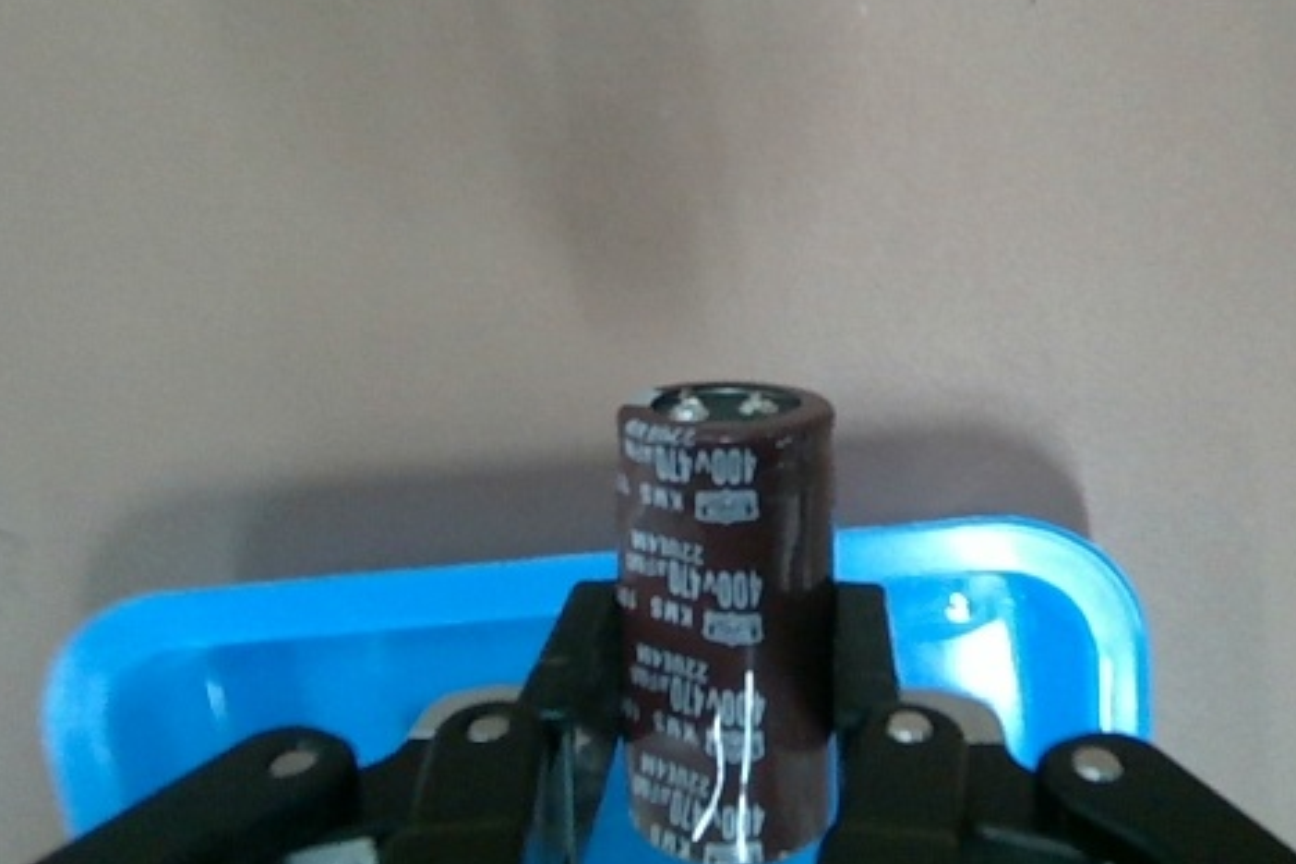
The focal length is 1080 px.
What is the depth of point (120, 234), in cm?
25.8
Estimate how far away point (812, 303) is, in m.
0.27
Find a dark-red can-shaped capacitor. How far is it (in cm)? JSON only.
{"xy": [724, 466], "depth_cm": 13.4}
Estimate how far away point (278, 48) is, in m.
0.25
